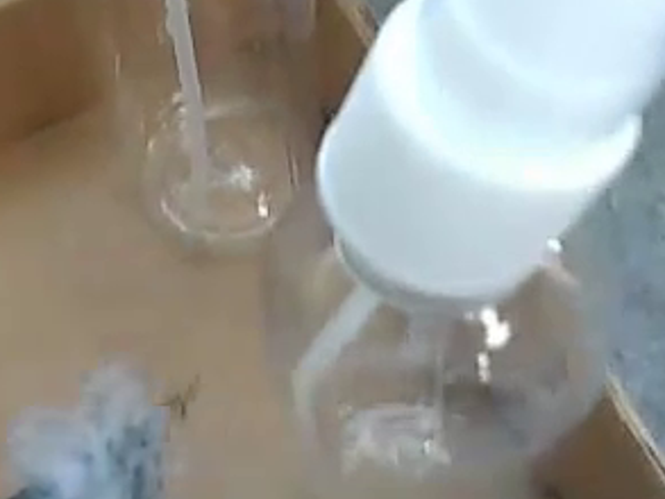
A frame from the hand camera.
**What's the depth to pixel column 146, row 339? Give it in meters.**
Estimated at 0.203 m.

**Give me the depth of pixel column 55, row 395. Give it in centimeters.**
Somewhere near 19.8 cm.

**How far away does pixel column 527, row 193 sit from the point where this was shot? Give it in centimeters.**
Looks like 8.4 cm.

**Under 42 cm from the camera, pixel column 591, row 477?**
Yes.

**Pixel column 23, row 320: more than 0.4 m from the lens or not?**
No.

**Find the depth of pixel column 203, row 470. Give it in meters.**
0.191 m from the camera.

